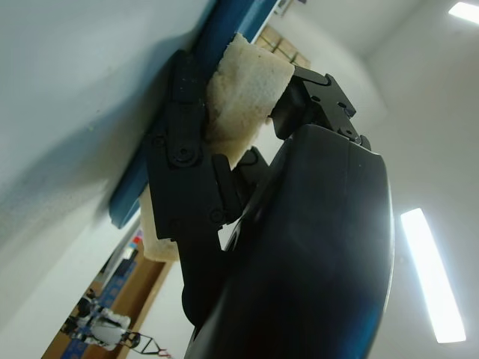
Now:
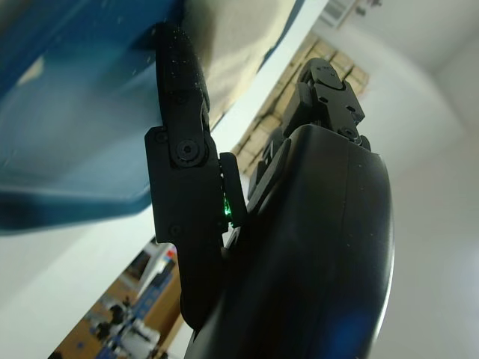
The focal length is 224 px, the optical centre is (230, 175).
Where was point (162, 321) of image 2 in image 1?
[130, 306]
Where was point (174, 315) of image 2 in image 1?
[142, 300]
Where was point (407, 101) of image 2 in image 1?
[343, 85]
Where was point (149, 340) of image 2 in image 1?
[120, 325]
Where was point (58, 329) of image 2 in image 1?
[72, 302]
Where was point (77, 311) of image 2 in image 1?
[84, 287]
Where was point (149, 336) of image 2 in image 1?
[119, 322]
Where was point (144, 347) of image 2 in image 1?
[115, 332]
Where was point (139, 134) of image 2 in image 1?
hidden
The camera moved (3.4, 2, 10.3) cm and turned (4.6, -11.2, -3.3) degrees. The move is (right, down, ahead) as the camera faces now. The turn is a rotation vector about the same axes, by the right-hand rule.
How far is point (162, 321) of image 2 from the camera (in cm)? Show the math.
Match in image 1: (130, 306)
Lens distortion: small
With the camera's turn undone = (130, 306) rotated by (-4.6, 11.2, 3.3) degrees = (168, 316)
Disparity in x = 168 - 162 = 6 px, too small to triangulate
Depth ≈ 295.3 cm
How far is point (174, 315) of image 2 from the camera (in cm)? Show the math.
Match in image 1: (142, 300)
Lens distortion: small
With the camera's turn undone = (142, 300) rotated by (-4.6, 11.2, 3.3) degrees = (179, 312)
Disparity in x = 179 - 174 = 5 px, too small to triangulate
Depth ≈ 304.5 cm
